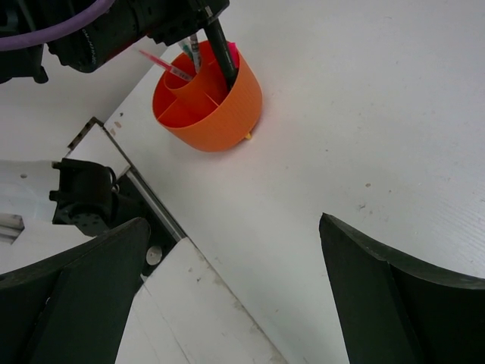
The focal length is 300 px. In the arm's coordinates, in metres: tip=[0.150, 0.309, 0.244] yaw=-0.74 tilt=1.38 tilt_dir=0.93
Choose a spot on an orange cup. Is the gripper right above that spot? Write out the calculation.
Orange cup: at (180, 111)
Where the gripper would land: (333, 285)
Error right in the picture ≈ -0.160 m
Error up in the picture ≈ 0.239 m
Picture right, in the arm's axes = (cos(yaw), sin(yaw)) = (cos(-0.74), sin(-0.74)) = (0.738, -0.674)
Picture up, in the arm's axes = (-sin(yaw), cos(yaw)) = (0.674, 0.738)
Move = error right × picture right + error up × picture up = -0.160 × (0.738, -0.674) + 0.239 × (0.674, 0.738) = (0.043, 0.284) m
Target = tip + move = (0.150, 0.309) + (0.043, 0.284) = (0.193, 0.593) m
Length of the move = √(0.043² + 0.284²) = 0.287 m
Lined up (within 0.02 m)? 0.287 ≥ 0.02, so no
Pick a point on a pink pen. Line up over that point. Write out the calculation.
Pink pen: at (176, 71)
Where the gripper would land: (333, 285)
Error right in the picture ≈ -0.142 m
Error up in the picture ≈ 0.273 m
Picture right, in the arm's axes = (cos(yaw), sin(yaw)) = (cos(-0.74), sin(-0.74)) = (0.738, -0.674)
Picture up, in the arm's axes = (-sin(yaw), cos(yaw)) = (0.674, 0.738)
Move = error right × picture right + error up × picture up = -0.142 × (0.738, -0.674) + 0.273 × (0.674, 0.738) = (0.079, 0.297) m
Target = tip + move = (0.150, 0.309) + (0.079, 0.297) = (0.229, 0.606) m
Length of the move = √(0.079² + 0.297²) = 0.307 m
Lined up already (within 0.02 m)? 0.307 ≥ 0.02, so no
